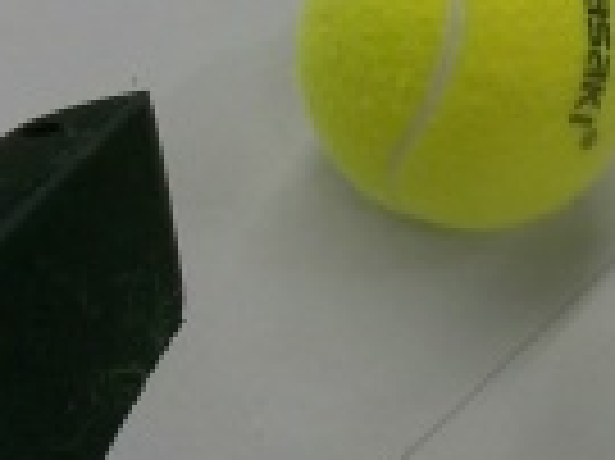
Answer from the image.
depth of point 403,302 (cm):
19.9
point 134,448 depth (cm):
18.6
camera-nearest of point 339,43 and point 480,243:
point 339,43
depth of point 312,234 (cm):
21.0
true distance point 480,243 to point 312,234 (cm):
3.5
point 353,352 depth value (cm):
19.3
